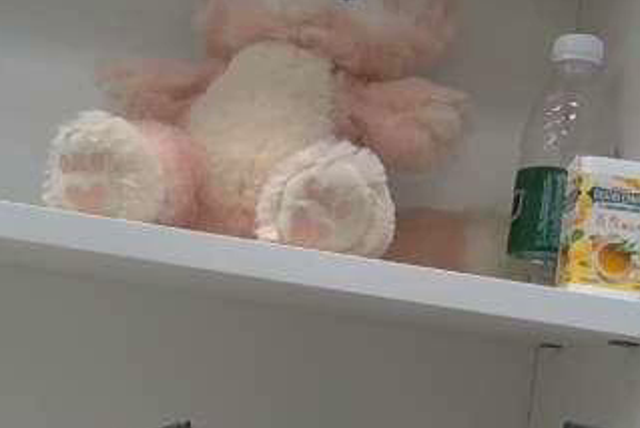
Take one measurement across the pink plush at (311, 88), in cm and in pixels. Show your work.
Actual span ≈ 22.3 cm
Endpoints: (138, 62), (461, 112)
Apparent span = √((461 - 138)² + (112 - 62)²) = 327 px
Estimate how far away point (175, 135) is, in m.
0.48
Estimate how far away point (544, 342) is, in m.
0.54
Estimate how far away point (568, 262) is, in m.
0.43
